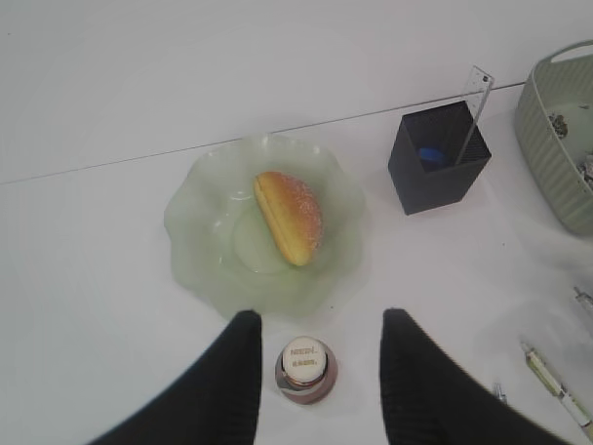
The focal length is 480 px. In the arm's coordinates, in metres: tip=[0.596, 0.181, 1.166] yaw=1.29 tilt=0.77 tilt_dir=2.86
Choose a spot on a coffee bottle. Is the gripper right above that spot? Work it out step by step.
Coffee bottle: at (305, 369)
Spot straight below the gripper: (313, 400)
Error right in the picture ≈ -0.006 m
Error up in the picture ≈ 0.018 m
Picture right, in the arm's axes = (cos(yaw), sin(yaw)) = (cos(1.29), sin(1.29)) = (0.277, 0.961)
Picture up, in the arm's axes = (-sin(yaw), cos(yaw)) = (-0.961, 0.277)
Move = error right × picture right + error up × picture up = -0.006 × (0.277, 0.961) + 0.018 × (-0.961, 0.277) = (-0.019, -0.001) m
Goal = tip + move = (0.596, 0.181) + (-0.019, -0.001) = (0.577, 0.180) m
Length of the move = √((-0.019)² + (-0.001)²) = 0.019 m
Lined up (within 0.02 m)? 0.019 < 0.02, so yes
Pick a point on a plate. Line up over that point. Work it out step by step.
Plate: at (195, 234)
Spot straight below the gripper: (313, 400)
Error right in the picture ≈ -0.132 m
Error up in the picture ≈ 0.171 m
Picture right, in the arm's axes = (cos(yaw), sin(yaw)) = (cos(1.29), sin(1.29)) = (0.277, 0.961)
Picture up, in the arm's axes = (-sin(yaw), cos(yaw)) = (-0.961, 0.277)
Move = error right × picture right + error up × picture up = -0.132 × (0.277, 0.961) + 0.171 × (-0.961, 0.277) = (-0.201, -0.079) m
Goal = tip + move = (0.596, 0.181) + (-0.201, -0.079) = (0.395, 0.102) m
Length of the move = √((-0.201)² + (-0.079)²) = 0.216 m
Lined up before the move (within 0.02 m)? 0.216 ≥ 0.02, so no
